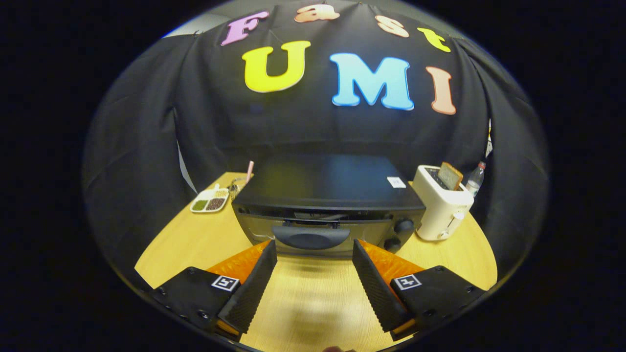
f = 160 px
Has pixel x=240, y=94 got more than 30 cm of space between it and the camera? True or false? true
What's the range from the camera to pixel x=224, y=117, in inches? 24 in
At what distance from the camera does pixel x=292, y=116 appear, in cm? 61 cm
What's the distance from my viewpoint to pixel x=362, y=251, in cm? 12 cm
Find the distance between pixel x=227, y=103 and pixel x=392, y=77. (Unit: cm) 77 cm
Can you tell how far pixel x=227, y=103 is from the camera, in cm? 58 cm
